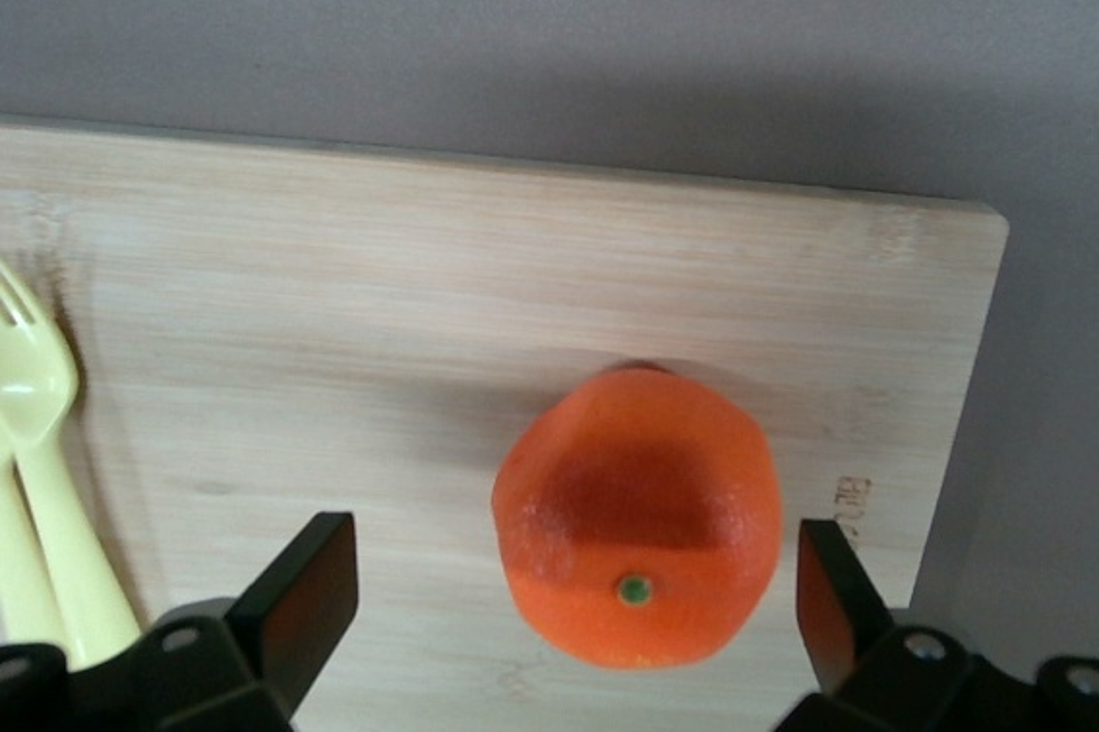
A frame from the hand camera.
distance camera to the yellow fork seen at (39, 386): 213 mm
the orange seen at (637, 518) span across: 70 mm
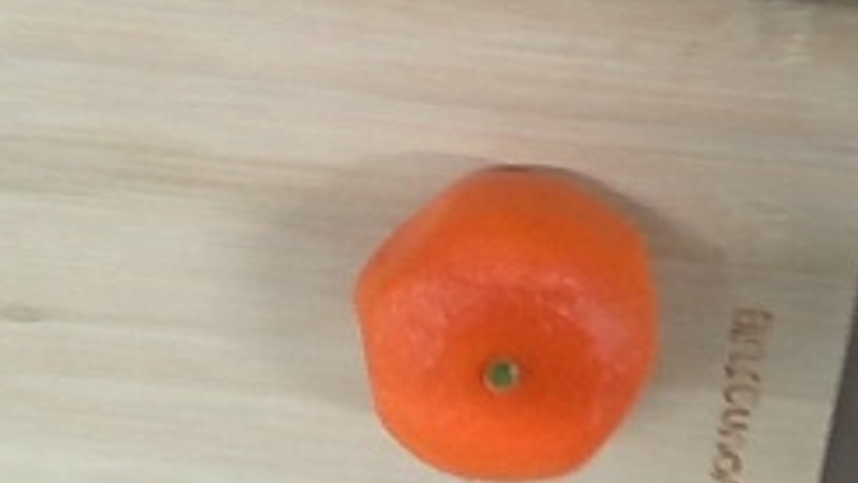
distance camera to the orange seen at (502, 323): 307 mm
